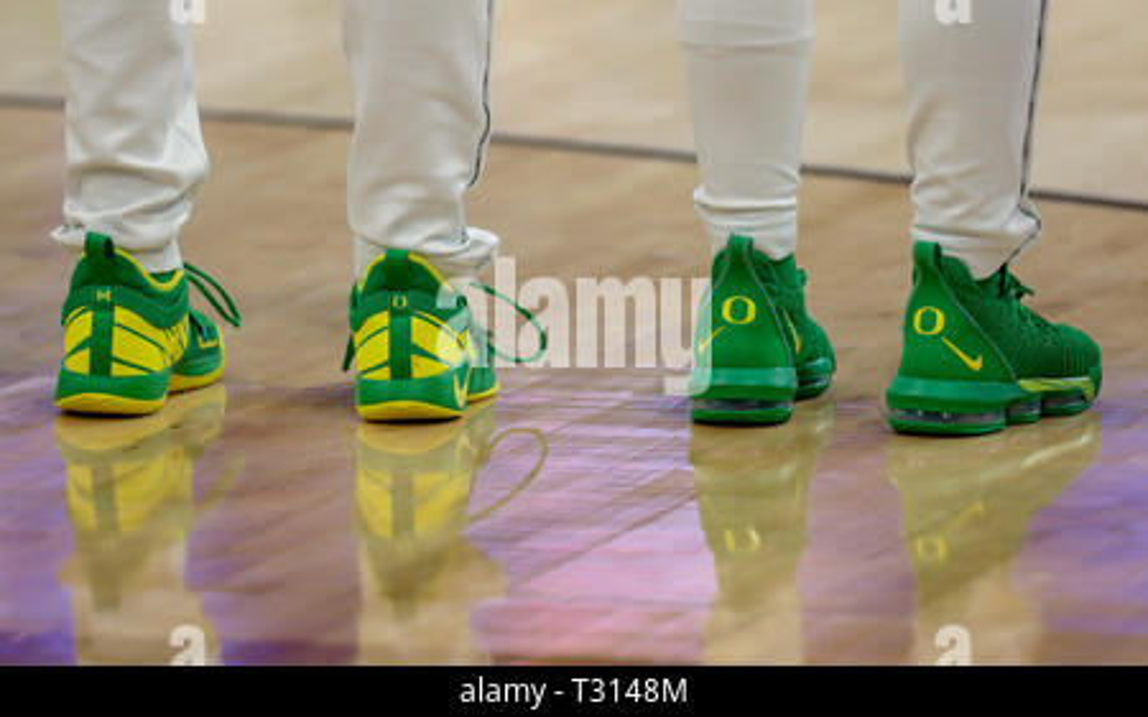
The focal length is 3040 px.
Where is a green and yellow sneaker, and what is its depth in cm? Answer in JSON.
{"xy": [983, 355], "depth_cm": 252.9}
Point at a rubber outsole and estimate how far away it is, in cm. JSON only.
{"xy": [983, 404], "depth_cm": 252.0}
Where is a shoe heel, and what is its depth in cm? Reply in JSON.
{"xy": [110, 394], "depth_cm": 261.2}
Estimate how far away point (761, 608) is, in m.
2.15
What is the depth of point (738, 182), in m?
2.56
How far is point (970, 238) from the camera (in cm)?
251.9
